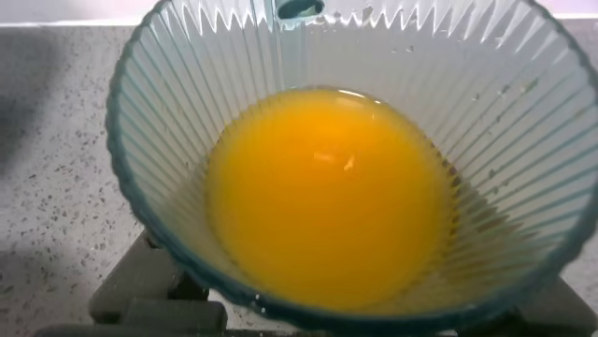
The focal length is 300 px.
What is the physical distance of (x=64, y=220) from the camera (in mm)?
192

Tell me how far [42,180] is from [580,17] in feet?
1.65

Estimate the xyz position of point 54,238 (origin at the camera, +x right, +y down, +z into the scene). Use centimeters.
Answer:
(-15.0, 4.1, 18.6)

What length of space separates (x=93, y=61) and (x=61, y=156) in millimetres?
105

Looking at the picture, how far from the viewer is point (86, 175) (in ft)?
0.69

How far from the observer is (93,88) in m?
0.26

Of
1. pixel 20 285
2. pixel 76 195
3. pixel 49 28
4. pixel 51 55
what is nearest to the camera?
pixel 20 285

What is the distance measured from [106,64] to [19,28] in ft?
0.37

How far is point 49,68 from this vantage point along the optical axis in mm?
266

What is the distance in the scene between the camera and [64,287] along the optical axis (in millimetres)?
171

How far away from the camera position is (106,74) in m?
0.26

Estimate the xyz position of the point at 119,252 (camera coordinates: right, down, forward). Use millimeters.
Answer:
(-107, 49, 182)

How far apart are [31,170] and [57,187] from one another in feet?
0.09

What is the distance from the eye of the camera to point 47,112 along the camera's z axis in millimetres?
239

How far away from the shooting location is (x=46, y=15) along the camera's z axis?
0.961 ft

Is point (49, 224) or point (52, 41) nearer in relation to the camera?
point (49, 224)

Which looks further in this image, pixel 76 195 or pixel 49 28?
pixel 49 28
